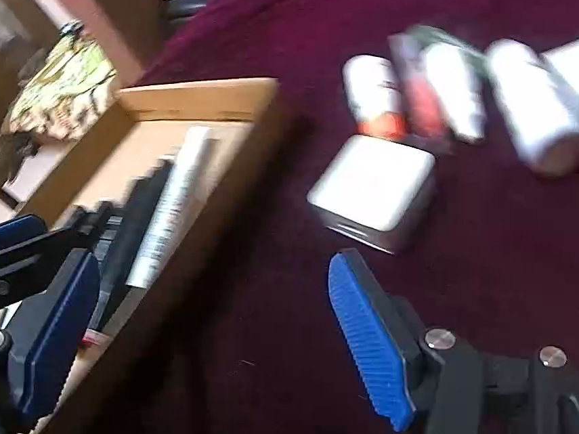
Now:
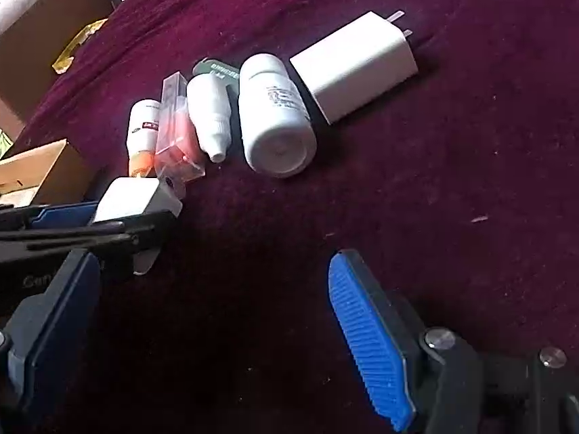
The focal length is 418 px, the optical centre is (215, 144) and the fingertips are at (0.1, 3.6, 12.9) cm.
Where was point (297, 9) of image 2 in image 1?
[518, 0]
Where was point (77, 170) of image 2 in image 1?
[278, 115]
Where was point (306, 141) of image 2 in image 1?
[577, 147]
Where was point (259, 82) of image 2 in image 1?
[533, 76]
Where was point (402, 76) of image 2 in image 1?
out of view
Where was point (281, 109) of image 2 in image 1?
[565, 111]
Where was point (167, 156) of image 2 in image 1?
[418, 126]
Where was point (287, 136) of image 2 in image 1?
[572, 140]
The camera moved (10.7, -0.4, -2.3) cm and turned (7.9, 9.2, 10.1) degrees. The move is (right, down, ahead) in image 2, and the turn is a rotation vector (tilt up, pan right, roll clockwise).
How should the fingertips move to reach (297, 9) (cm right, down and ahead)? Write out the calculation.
Match in image 1: (518, 0)
Lens distortion: too large to triangulate
Depth ≈ 32.5 cm
Right of the camera ≈ 6.8 cm
Down from the camera ≈ -11.0 cm
Offset = (right, down, depth) − fingertips = (6.8, -11.0, 32.5) − (0.1, 3.6, 12.9) = (6.7, -14.6, 19.6) cm
If I closed now, would that point be between the fingertips? no
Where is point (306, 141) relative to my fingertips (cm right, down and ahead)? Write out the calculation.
Match in image 1: (577, 147)
Lens distortion: too large to triangulate
Depth ≈ 19.0 cm
Right of the camera = (x − centre x) × depth / focal length = (306 − 215) × 19.0 / 418 = 4.1 cm
Down from the camera = (y − centre y) × depth / focal length = (141 − 144) × 19.0 / 418 = -0.1 cm
Offset = (right, down, depth) − fingertips = (4.1, -0.1, 19.0) − (0.1, 3.6, 12.9) = (4.0, -3.7, 6.1) cm
If I closed now, would that point be between the fingertips? no
